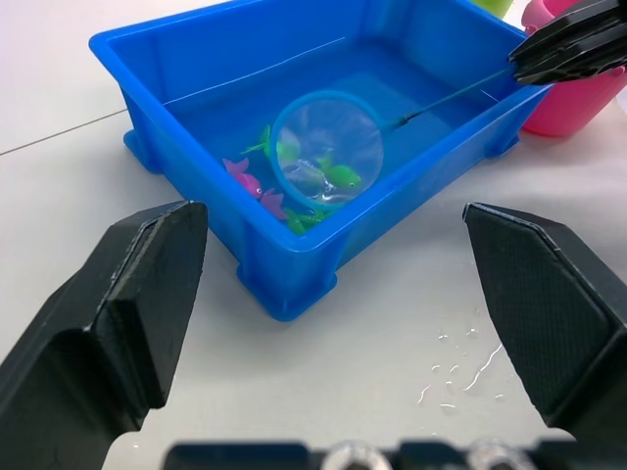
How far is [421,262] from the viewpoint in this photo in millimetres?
256

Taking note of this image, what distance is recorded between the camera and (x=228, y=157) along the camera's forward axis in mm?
271

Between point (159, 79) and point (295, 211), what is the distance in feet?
0.439

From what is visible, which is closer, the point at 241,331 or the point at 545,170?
the point at 241,331

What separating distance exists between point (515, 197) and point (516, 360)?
26.7 cm

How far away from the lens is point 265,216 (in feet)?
0.565

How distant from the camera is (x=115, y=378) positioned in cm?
5.9

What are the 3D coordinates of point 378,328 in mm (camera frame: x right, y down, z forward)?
(40, 54, 229)

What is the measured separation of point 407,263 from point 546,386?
18.9cm

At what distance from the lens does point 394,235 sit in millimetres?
266

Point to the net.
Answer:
(327, 148)

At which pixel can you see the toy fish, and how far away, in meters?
(341, 176), 0.256 meters

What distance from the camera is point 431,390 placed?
21.3 cm

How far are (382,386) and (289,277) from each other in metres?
0.082

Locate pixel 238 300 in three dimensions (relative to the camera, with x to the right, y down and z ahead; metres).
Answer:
(-0.042, 0.037, 0.228)

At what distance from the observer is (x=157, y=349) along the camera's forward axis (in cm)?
6.6

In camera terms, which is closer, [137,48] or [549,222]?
[549,222]

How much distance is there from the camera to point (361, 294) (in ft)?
0.784

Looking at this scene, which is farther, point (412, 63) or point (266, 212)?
point (412, 63)
